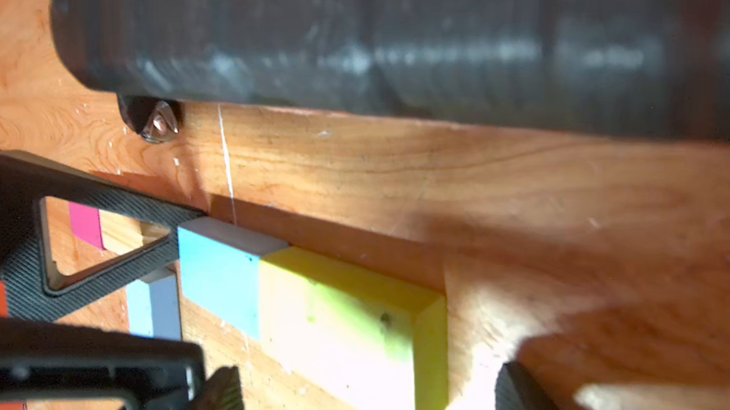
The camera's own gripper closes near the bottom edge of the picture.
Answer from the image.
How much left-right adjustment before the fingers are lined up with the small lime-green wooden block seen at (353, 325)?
0.2 inches to the left
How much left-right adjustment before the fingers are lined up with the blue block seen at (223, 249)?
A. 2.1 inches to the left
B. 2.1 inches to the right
A. 2.1 inches to the left
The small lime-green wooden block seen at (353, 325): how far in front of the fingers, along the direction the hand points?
0.6 inches
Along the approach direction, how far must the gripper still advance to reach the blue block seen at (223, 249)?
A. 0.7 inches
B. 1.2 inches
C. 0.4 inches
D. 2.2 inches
D. 2.2 inches
